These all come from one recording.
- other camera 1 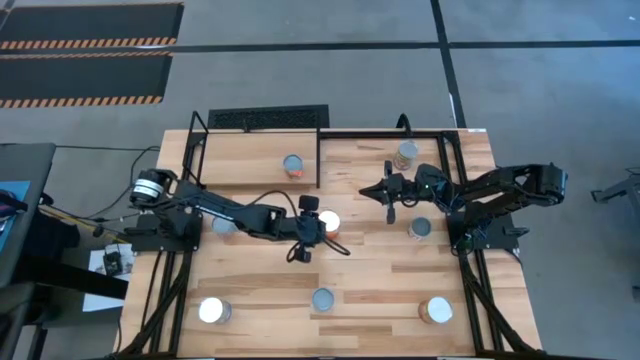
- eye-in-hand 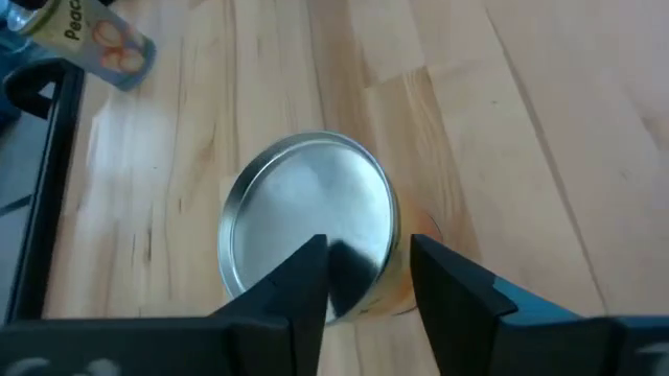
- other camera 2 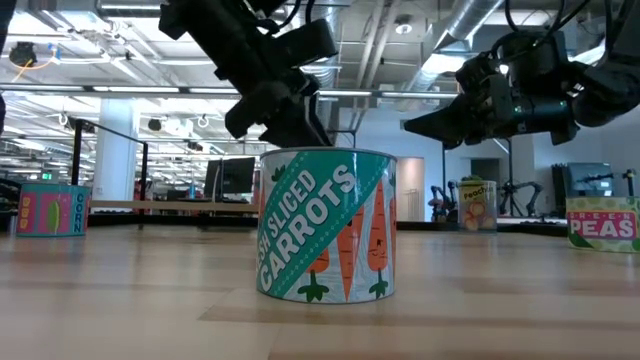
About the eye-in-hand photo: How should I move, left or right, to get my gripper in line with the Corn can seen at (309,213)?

left

